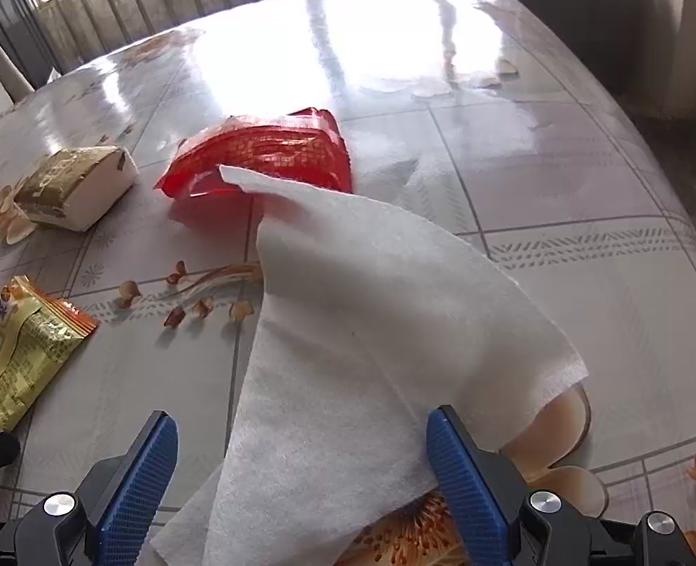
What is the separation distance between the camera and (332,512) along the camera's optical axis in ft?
0.329

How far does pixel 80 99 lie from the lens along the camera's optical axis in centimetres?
34.6

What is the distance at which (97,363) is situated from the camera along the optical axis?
14.3cm

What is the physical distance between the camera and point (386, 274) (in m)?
0.133

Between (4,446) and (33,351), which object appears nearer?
(4,446)

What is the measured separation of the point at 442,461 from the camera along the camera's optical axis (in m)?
0.100

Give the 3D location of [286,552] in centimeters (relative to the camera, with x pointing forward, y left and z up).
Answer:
(9.4, 1.4, -6.9)

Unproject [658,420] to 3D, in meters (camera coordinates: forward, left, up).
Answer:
(0.101, -0.096, -0.039)

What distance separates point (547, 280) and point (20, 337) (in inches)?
8.27

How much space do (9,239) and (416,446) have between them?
267mm

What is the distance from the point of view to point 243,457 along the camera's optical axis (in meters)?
0.111

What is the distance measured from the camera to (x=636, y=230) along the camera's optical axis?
0.148m

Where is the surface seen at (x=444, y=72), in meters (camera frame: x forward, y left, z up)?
(0.243, -0.063, 0.132)

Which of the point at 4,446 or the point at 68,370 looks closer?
the point at 4,446

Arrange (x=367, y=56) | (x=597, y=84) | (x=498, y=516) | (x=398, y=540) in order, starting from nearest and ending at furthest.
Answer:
(x=498, y=516), (x=398, y=540), (x=597, y=84), (x=367, y=56)

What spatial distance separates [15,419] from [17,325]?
42 millimetres

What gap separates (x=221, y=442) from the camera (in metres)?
0.118

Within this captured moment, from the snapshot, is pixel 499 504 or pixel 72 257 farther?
pixel 72 257

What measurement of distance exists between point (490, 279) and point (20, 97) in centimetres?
159.4

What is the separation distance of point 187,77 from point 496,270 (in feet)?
0.978

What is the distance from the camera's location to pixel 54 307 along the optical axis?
15.5cm

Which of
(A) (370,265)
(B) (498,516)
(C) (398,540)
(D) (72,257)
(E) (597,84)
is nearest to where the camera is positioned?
(B) (498,516)

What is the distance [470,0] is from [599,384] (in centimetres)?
38.4
